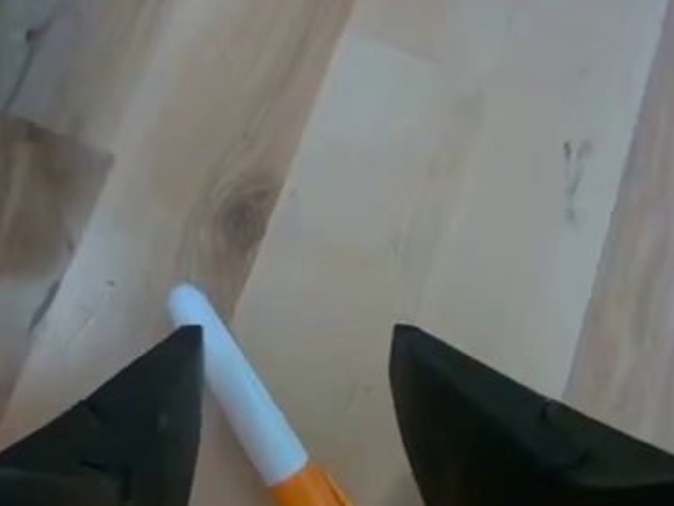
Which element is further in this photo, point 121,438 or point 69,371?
point 69,371

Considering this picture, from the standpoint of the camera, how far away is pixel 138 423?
65 millimetres

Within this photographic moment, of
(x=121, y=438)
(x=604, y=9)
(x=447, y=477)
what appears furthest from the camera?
(x=604, y=9)

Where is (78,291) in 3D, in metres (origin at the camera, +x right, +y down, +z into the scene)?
(-0.065, 0.010, 0.140)

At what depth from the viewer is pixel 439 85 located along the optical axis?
0.559ft

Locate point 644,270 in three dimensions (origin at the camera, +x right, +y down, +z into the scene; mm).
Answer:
(82, 5, 173)

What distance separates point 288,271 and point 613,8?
0.13 metres

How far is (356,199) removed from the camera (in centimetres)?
16.0

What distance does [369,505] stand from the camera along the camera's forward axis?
0.481 ft

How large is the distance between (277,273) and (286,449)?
0.04m

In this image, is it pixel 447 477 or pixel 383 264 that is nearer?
pixel 447 477

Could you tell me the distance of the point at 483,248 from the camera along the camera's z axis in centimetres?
16.5

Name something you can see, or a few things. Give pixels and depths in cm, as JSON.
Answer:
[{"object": "orange-capped white marker", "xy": [262, 438], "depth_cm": 13.3}]

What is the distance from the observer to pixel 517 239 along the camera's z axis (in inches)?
6.57

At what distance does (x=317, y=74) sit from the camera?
0.537 feet

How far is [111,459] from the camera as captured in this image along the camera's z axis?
0.06 meters

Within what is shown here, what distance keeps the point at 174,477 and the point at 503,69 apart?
0.478 ft
